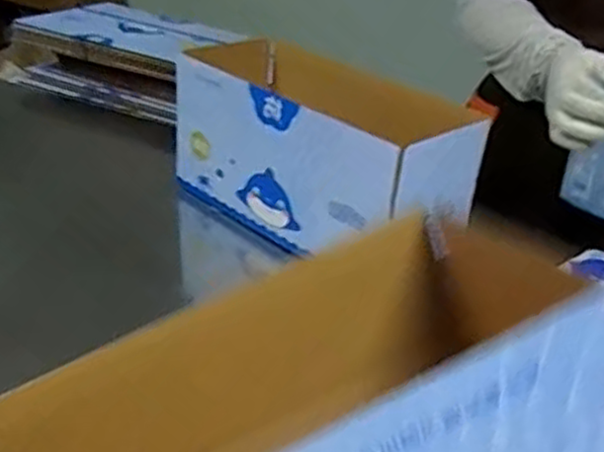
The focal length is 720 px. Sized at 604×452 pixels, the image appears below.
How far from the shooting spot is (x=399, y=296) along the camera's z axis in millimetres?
442

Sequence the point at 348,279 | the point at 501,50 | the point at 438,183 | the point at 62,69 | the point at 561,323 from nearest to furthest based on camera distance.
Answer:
the point at 561,323 → the point at 348,279 → the point at 438,183 → the point at 501,50 → the point at 62,69

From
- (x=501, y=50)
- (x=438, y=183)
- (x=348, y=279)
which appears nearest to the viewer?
(x=348, y=279)

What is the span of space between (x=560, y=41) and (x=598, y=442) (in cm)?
79.5

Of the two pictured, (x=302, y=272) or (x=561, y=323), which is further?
(x=302, y=272)

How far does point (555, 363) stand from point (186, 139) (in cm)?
94.2

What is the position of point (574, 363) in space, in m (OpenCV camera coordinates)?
(0.106, 0.054, 0.276)

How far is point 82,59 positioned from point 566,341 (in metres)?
1.53

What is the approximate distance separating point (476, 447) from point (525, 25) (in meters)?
0.89

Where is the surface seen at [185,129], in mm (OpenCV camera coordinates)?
(-182, -149, 1153)

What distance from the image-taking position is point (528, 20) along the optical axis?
104.4 centimetres

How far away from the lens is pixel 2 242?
8.215ft

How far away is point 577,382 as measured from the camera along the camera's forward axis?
27.8 cm

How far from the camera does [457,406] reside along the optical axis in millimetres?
267

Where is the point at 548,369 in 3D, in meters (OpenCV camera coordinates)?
(0.095, 0.056, 0.274)

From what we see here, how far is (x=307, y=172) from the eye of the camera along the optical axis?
977mm

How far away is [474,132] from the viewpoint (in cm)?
95.1

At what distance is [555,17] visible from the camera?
1037 millimetres

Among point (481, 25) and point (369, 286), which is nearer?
point (369, 286)

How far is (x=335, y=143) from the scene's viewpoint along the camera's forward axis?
3.042 feet

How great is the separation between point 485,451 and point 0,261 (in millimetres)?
2487

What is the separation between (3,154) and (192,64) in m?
1.58

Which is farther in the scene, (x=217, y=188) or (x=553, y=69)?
(x=217, y=188)
